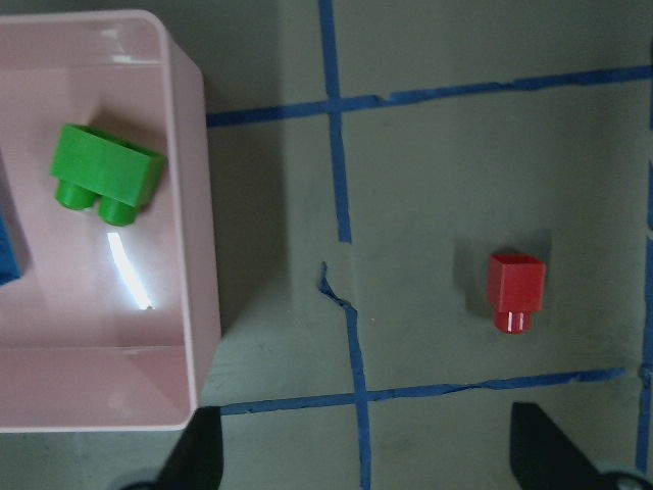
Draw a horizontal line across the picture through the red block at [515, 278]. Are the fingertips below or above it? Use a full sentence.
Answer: In the picture, the fingertips are below the red block at [515, 278].
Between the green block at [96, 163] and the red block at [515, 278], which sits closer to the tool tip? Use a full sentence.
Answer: For the green block at [96, 163] versus the red block at [515, 278], the item nearer the tool tip is the red block.
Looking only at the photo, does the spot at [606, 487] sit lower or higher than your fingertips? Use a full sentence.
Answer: In the photo, the spot at [606, 487] appears lower than the fingertips.
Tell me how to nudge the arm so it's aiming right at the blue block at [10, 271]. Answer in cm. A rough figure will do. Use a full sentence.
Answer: The horizontal and vertical correction to target the blue block at [10, 271] is 25 cm to the left and 2 cm up.
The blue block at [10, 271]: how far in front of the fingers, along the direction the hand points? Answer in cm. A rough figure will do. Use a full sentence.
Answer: The forward offset of the blue block at [10, 271] from the gripper's fingertips along the gripper's pointing direction is 20 cm.
